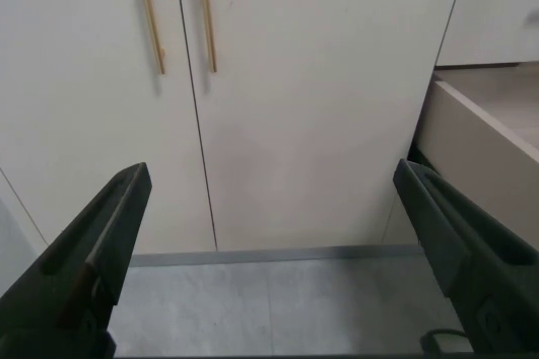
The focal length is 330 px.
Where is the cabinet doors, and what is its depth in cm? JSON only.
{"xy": [280, 121], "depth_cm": 61.3}
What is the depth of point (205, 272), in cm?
91.8
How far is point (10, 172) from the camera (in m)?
0.666
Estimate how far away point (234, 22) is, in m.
0.508
